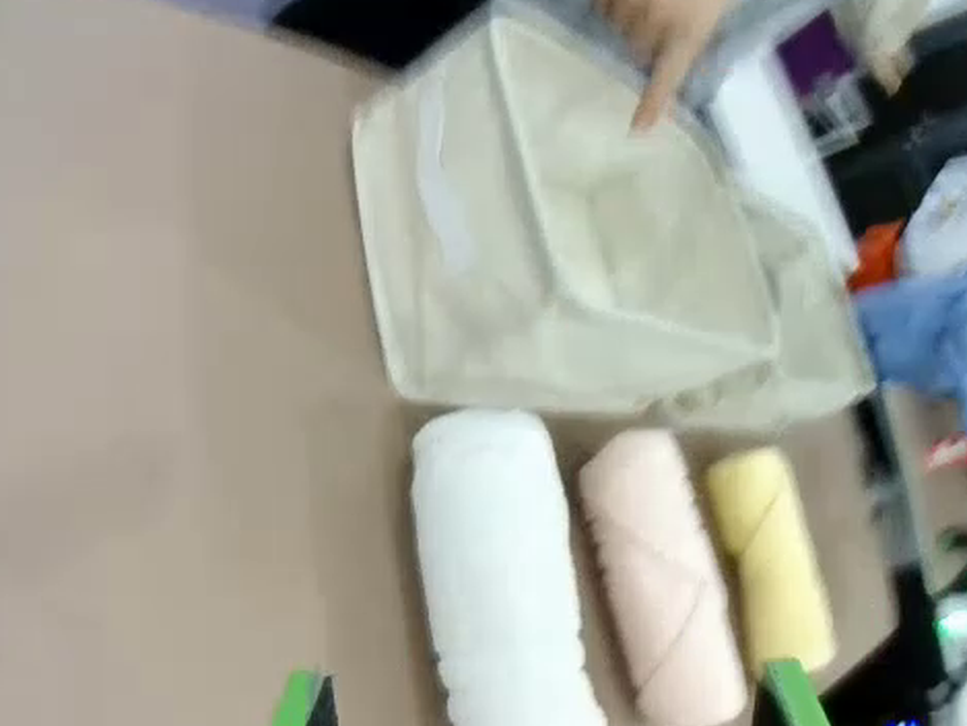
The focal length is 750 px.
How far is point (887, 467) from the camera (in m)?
1.973
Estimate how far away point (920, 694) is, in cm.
177.2
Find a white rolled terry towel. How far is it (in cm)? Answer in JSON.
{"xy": [506, 599], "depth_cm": 37.4}
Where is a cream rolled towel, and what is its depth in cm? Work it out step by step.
Location: (658, 580)
Opposite edges: (607, 597), (718, 565)
Size in the image = √((718 − 607)² + (597 − 565)²) = 116 px
Real size ≈ 8.3 cm
Distance = focal length × real size ÷ size in the image = 750 × 8.3 ÷ 116 = 53.7 cm
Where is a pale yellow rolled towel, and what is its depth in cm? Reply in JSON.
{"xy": [770, 555], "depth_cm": 63.9}
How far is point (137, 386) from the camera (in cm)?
31.8
